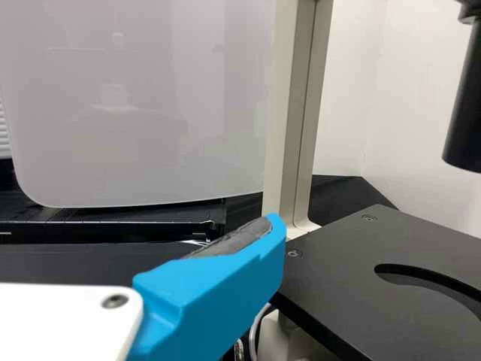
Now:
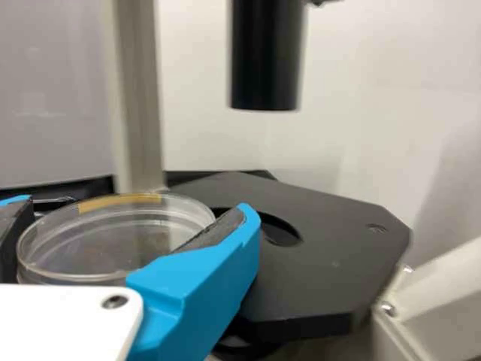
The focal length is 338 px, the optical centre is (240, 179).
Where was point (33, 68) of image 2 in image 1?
[181, 92]
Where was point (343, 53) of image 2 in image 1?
out of view
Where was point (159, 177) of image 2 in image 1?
[306, 209]
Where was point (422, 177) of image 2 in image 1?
out of view
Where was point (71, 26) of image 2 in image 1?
[218, 49]
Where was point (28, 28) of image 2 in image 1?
[180, 53]
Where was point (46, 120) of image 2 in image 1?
[187, 141]
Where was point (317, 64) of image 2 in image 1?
[449, 71]
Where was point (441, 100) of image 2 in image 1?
out of view
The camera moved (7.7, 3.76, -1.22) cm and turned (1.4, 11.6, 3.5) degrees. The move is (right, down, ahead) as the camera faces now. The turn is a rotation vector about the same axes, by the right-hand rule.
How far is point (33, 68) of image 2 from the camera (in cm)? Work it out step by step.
Match in image 1: (181, 92)
Lens distortion: small
Without the rotation = (181, 92) rotated by (-1.4, -11.6, -3.5) degrees = (102, 102)
Parallax in x = 102 - 33 = 69 px
Pixels from centre = 102 - 240 = -138 px
Depth = (focal length * move right - pixels from centre * move ahead) / parallax = (338 * 7.7 - (-138) * (-1.22)) / 69 = (2602.6 - 168.36) / 69 = 2434.24 / 69 = 35.3 cm
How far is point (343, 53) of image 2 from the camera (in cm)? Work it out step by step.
Match in image 1: out of view, so can't triangulate
Estimated depth ≈ 57.7 cm
